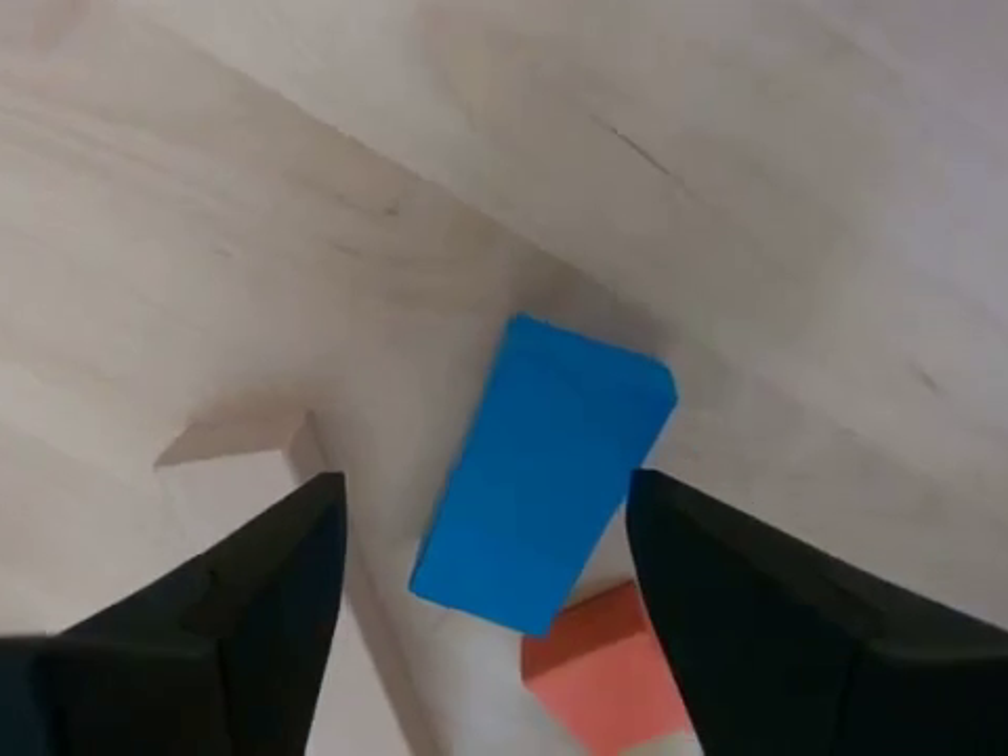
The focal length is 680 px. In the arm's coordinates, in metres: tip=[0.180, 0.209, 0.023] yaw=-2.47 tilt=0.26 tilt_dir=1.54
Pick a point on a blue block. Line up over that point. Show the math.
Blue block: pixel (544, 505)
Where the gripper would land: (486, 462)
Offset right in the image ≈ 0.010 m
Offset up in the image ≈ -0.008 m
Image right, in the arm's axes = (cos(yaw), sin(yaw)) = (cos(-2.47), sin(-2.47)) = (-0.783, -0.622)
Image up, in the arm's axes = (-sin(yaw), cos(yaw)) = (0.622, -0.783)
Move = offset right × image right + offset up × image up = 0.010 × (-0.783, -0.622) + (-0.008) × (0.622, -0.783) = (-0.013, 0.000) m
Target = tip + move = (0.180, 0.209) + (-0.013, 0.000) = (0.167, 0.209) m
Distance to move = √((-0.013)² + 0.000²) = 0.013 m
Already lined up (within 0.02 m)? 0.013 < 0.02, so yes
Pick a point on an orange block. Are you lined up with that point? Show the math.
Orange block: pixel (605, 662)
Where the gripper would land: (486, 462)
Offset right in the image ≈ 0.028 m
Offset up in the image ≈ -0.050 m
Image right, in the arm's axes = (cos(yaw), sin(yaw)) = (cos(-2.47), sin(-2.47)) = (-0.783, -0.622)
Image up, in the arm's axes = (-sin(yaw), cos(yaw)) = (0.622, -0.783)
Move = offset right × image right + offset up × image up = 0.028 × (-0.783, -0.622) + (-0.050) × (0.622, -0.783) = (-0.053, 0.022) m
Target = tip + move = (0.180, 0.209) + (-0.053, 0.022) = (0.127, 0.231) m
Distance to move = √((-0.053)² + 0.022²) = 0.057 m
Lined up (within 0.02 m)? 0.057 ≥ 0.02, so no
